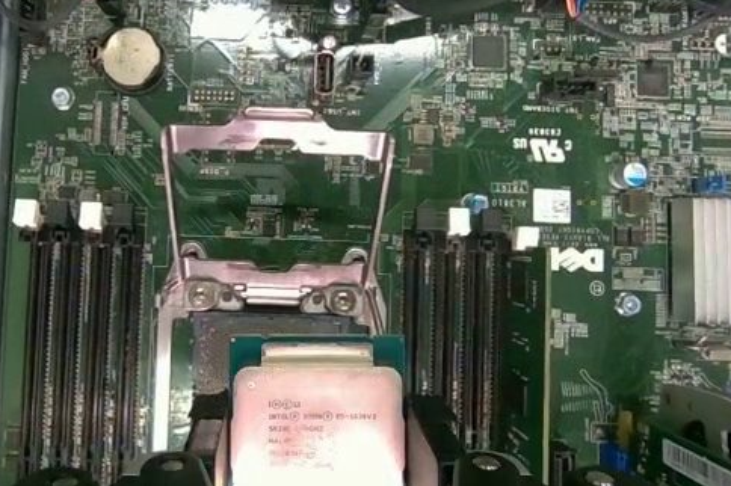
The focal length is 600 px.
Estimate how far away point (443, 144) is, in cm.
20.7
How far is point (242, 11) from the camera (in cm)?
20.9
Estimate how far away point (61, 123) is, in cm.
20.6
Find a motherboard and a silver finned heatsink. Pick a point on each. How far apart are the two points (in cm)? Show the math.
Motherboard: at (502, 174), depth ≈ 20.6 cm
Silver finned heatsink: at (719, 252), depth ≈ 19.2 cm
Difference in the image plane ≈ 7.1 cm
Depth difference = 20.6 - 19.2 = 1.4 cm
Total distance = √(difference in the image plane² + depth difference²) = √(7.1² + 1.4²) = 7.2 cm
